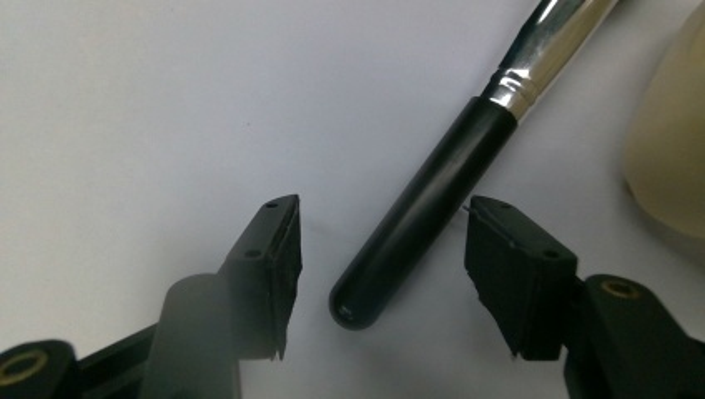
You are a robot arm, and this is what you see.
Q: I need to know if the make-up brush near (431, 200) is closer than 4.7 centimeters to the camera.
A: nope
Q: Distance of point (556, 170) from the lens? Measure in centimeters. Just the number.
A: 11.4
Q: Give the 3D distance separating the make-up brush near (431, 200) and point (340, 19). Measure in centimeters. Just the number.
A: 7.7
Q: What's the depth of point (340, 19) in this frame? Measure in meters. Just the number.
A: 0.132
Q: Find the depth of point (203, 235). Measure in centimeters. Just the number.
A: 13.2
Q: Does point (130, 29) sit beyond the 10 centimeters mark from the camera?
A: yep
